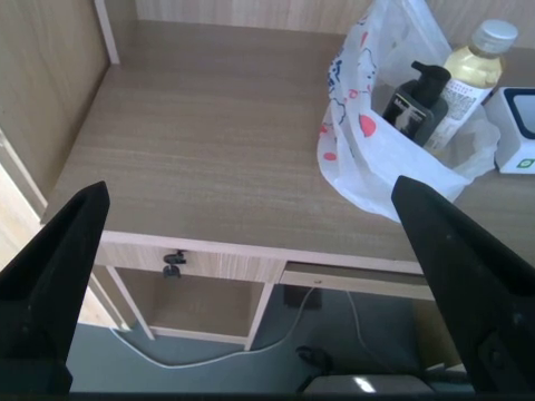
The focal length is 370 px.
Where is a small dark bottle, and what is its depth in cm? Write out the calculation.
Position in the image: (417, 109)
Edges: (400, 87), (445, 115)
Size in pixels = √((445 − 400)² + (115 − 87)²) = 53 px
Physical size ≈ 6.4 cm
Distance from the camera = focal length × physical size / size in pixels = 370 × 6.4 / 53 = 44.7 cm
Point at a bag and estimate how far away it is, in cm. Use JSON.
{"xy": [367, 154], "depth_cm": 43.9}
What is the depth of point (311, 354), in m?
1.030
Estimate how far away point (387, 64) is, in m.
0.583
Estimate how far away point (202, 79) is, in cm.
61.0
